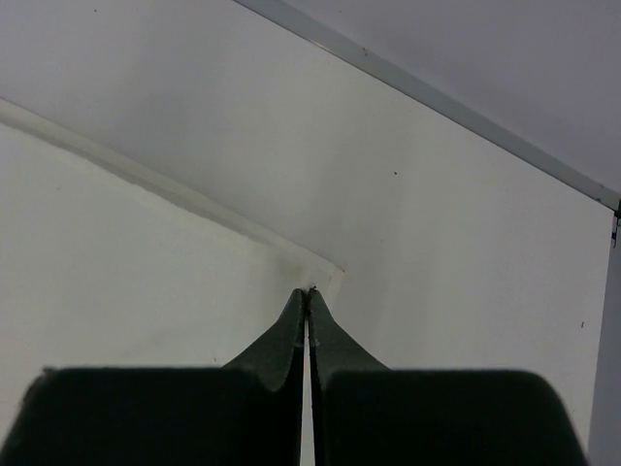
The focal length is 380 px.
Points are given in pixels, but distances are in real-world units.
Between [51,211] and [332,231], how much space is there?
0.198m

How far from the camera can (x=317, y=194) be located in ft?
1.017

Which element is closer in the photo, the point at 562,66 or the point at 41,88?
the point at 41,88

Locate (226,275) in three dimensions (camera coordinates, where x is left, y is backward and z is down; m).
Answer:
(0.060, -0.277, 0.030)

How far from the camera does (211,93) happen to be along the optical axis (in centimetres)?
28.7

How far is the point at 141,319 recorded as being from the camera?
0.832 feet

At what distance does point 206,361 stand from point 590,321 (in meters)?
0.411

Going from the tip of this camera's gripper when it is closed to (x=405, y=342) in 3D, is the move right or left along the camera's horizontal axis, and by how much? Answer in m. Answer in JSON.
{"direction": "right", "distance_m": 0.085}

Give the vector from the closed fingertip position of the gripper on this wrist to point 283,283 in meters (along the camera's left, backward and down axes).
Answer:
(0.017, -0.142, 0.018)

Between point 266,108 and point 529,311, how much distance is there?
323 mm

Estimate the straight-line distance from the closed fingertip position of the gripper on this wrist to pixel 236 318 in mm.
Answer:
143

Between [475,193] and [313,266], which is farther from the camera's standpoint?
[475,193]

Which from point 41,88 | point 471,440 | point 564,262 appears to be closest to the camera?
point 471,440

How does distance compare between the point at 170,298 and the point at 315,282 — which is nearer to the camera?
the point at 170,298

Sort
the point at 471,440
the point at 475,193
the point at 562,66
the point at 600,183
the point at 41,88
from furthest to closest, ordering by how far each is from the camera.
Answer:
the point at 600,183
the point at 475,193
the point at 562,66
the point at 41,88
the point at 471,440

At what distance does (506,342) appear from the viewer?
0.366 m

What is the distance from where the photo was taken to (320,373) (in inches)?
2.73

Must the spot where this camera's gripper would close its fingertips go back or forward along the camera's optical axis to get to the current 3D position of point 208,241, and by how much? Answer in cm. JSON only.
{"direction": "forward", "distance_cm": 12.6}

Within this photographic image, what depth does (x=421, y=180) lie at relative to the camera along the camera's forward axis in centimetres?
34.9

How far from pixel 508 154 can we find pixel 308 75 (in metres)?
0.229

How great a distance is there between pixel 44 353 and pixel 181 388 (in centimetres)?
25.9

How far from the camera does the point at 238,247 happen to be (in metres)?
0.282

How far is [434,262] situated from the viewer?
1.130 feet

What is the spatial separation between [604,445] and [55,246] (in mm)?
553

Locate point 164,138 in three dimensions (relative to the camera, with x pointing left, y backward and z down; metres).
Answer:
(0.104, -0.272, -0.069)

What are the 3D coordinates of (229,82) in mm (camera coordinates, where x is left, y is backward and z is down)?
(62, -294, -118)

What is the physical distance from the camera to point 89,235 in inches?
9.77
